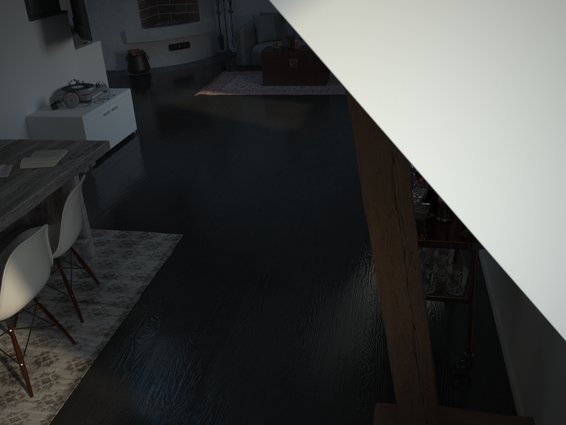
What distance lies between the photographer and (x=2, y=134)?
4983 mm

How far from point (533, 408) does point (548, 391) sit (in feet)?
0.75

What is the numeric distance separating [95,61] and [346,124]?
3.07 metres

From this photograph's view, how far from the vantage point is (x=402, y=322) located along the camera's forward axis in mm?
1958

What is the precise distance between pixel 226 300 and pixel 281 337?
480 millimetres

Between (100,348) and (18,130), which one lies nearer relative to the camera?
(100,348)

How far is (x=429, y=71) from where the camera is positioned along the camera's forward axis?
776 millimetres

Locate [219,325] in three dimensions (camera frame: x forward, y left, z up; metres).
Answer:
(3.09, 0.35, -0.63)

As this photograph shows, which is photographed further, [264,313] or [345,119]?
[345,119]

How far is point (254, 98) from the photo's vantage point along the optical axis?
7401mm

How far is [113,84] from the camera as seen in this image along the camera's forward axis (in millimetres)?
8564

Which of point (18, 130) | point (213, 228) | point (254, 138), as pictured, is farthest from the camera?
point (254, 138)

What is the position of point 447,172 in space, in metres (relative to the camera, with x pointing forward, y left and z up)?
(0.84, -0.25, 0.06)

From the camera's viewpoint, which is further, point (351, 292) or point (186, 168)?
point (186, 168)

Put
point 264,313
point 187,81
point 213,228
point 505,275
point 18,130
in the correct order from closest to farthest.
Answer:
point 505,275, point 264,313, point 213,228, point 18,130, point 187,81

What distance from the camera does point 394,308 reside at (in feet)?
6.37

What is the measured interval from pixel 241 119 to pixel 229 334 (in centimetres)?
396

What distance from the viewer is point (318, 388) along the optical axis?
2.64 metres

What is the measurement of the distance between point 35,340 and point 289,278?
4.93 feet

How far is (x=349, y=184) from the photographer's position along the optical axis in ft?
15.5

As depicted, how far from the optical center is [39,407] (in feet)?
8.50

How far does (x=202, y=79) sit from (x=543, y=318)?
728cm

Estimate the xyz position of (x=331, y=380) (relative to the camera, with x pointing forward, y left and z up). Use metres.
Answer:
(2.68, -0.23, -0.80)
